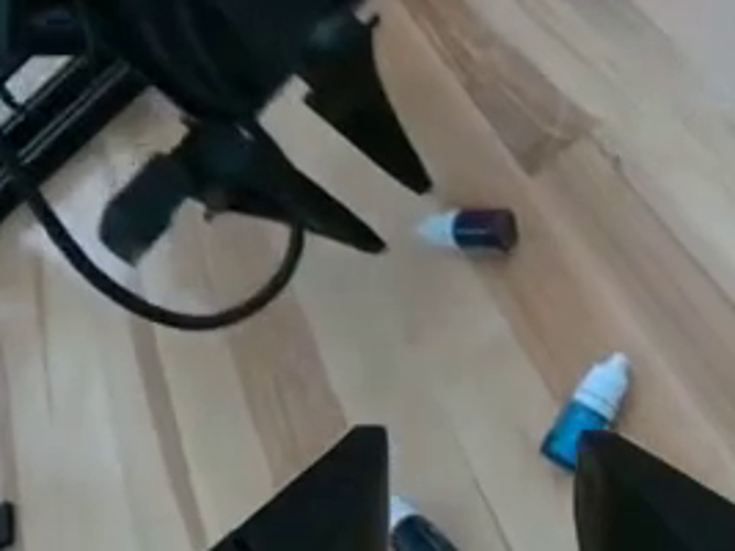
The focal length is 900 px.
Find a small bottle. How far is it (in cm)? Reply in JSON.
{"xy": [593, 406], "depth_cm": 33.5}
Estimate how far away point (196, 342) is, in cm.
49.3
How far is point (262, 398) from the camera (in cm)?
45.0
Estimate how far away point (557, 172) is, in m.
0.409
